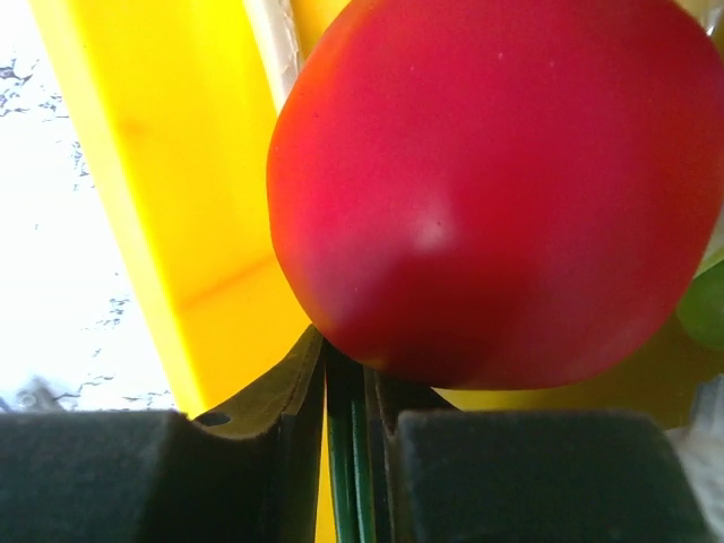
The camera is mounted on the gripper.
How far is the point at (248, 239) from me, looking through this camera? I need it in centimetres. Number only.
11.9
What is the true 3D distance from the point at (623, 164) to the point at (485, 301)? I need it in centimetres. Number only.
2.9
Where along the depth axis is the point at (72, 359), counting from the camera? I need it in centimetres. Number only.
24.2
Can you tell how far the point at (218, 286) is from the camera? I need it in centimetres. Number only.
11.2
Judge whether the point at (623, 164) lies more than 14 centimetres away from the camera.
No
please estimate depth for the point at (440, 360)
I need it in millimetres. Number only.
87
